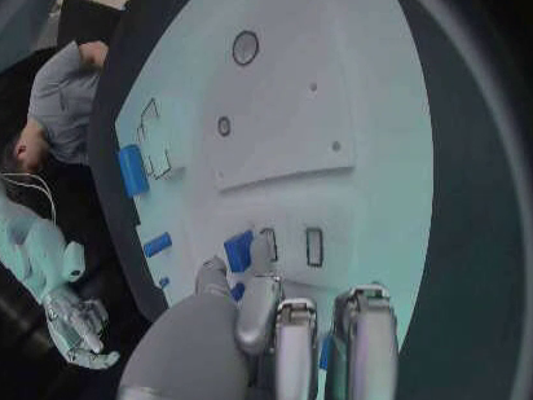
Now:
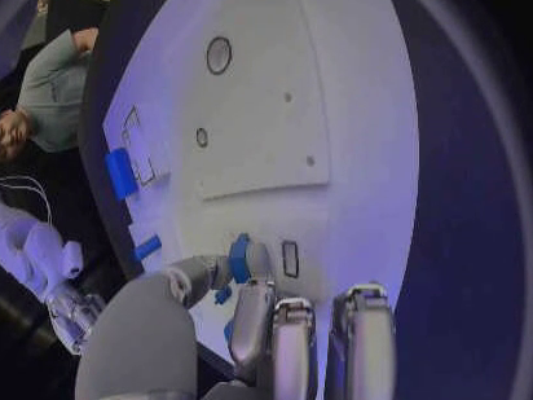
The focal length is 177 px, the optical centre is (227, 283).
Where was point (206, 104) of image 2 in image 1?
[230, 93]
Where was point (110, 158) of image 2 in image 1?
[121, 155]
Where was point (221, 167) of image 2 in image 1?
[244, 155]
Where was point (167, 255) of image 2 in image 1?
[177, 253]
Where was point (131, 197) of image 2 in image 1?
[140, 195]
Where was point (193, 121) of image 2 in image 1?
[216, 110]
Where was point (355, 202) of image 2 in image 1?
[377, 187]
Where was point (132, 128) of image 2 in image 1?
[149, 121]
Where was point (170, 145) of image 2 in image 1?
[188, 137]
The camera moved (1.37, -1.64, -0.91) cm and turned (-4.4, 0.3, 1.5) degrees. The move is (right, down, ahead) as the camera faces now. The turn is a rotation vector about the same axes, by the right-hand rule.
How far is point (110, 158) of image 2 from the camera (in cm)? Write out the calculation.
In image 1: (121, 155)
Lens distortion: too large to triangulate
Depth by eye ~ 18.7 cm
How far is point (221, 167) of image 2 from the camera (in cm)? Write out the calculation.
In image 1: (244, 155)
Lens distortion: too large to triangulate
Depth by eye ~ 12.1 cm
